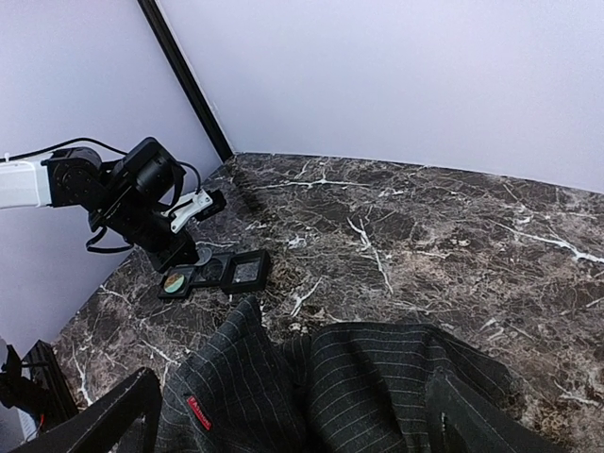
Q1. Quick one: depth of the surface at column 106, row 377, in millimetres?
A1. Its depth is about 441mm.

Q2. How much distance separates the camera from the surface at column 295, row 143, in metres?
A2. Somewhere near 0.734m.

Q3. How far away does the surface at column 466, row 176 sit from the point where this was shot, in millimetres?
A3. Close to 496mm.

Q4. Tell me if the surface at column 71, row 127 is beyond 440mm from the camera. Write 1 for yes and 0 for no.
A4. 1

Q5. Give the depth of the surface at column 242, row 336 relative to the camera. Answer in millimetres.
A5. 227mm.

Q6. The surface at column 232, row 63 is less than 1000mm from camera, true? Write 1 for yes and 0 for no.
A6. 1

